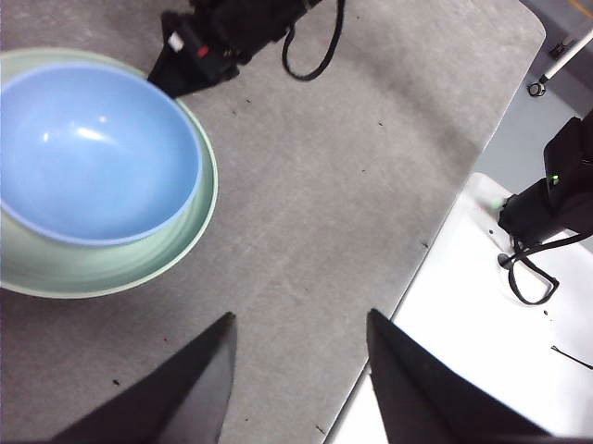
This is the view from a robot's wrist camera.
Question: The gripper needs to line up with the bowl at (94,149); what side-to-side move does that take? Round it. Tell me briefly.
Answer: Should be 16cm to the left.

Question: Is the tool tip left of the plate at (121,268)? Write 1 for yes and 0 for no.
Answer: 0

Question: Seen from my wrist camera, is the bowl above or below my line, and how far? Round it. Answer in a sentence.
Answer: I'd say 1cm up.

